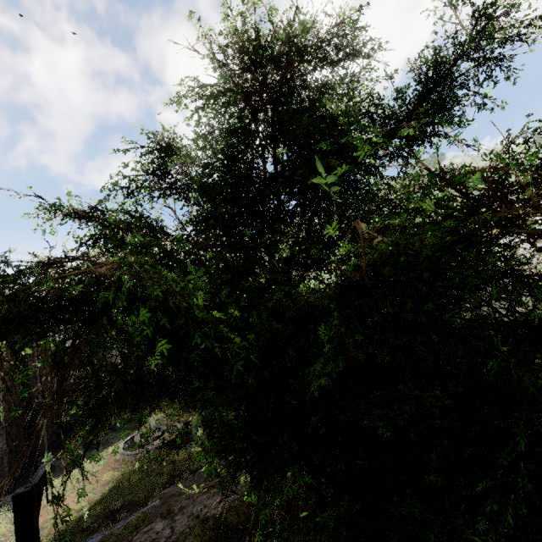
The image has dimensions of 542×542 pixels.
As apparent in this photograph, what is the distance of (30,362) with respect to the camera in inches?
822

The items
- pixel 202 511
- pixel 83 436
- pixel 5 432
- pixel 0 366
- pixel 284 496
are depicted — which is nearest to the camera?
pixel 0 366

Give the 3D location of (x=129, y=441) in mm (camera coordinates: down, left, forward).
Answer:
(11905, 9896, 18906)

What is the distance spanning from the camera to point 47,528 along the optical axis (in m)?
12.4

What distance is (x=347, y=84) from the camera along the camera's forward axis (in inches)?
208

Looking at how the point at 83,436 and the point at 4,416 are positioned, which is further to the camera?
the point at 83,436

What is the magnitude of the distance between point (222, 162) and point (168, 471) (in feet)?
57.1

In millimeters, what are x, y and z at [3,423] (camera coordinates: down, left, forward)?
(9711, 17069, 17312)

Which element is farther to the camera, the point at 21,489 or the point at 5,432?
the point at 5,432

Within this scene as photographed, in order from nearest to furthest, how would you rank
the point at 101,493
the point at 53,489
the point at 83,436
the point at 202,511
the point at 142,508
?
the point at 202,511
the point at 142,508
the point at 101,493
the point at 53,489
the point at 83,436

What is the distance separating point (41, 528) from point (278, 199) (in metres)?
18.5

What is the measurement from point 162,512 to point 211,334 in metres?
15.0

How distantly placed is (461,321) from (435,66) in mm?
4439

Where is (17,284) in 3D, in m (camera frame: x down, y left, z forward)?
(0.10, 1.80, 1.92)

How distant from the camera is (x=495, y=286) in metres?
2.19

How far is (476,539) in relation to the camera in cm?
217

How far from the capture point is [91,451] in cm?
2009

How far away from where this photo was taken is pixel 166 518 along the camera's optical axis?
11.4 meters

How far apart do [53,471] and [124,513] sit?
10460 mm

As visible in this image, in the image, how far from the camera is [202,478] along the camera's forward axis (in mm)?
13523

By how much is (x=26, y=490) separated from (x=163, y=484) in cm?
1047

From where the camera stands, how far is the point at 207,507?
37.8 feet

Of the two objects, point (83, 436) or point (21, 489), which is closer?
point (21, 489)
